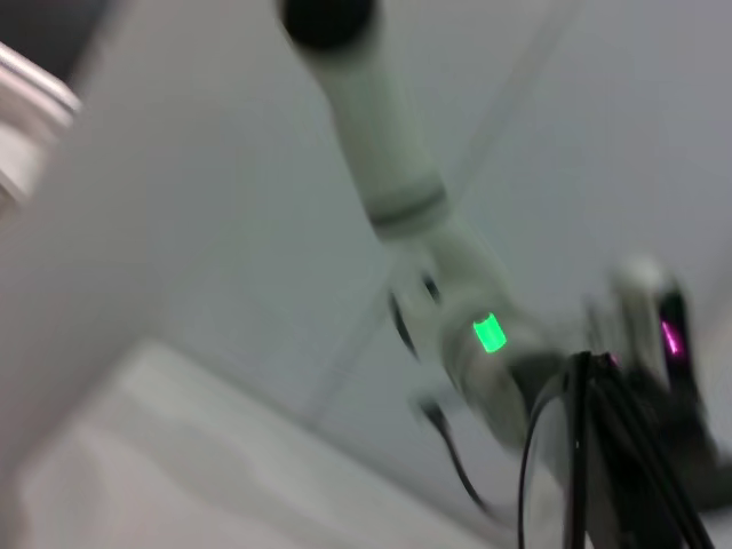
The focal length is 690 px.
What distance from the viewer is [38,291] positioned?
1.938 feet

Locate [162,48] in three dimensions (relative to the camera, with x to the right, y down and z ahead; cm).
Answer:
(-16.9, -18.3, 56.0)

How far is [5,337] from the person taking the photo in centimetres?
59.5

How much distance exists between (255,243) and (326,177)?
0.280ft

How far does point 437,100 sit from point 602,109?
0.482ft

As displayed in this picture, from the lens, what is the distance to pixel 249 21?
22.24 inches

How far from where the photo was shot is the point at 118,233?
59.1 cm

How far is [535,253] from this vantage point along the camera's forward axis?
0.622 metres

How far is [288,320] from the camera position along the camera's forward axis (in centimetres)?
63.8

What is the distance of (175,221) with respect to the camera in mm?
597

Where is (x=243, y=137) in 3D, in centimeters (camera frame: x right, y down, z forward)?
(-11.1, -11.7, 58.7)

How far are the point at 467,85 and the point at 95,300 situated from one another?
36.6 centimetres

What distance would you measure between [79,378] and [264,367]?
0.160m

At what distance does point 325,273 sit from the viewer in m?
0.631

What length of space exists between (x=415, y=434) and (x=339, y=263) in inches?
7.39

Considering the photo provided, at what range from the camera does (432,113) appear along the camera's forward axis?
0.581 meters

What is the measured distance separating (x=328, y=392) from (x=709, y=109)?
0.428m

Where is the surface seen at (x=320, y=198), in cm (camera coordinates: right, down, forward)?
(-4.7, -6.9, 61.0)
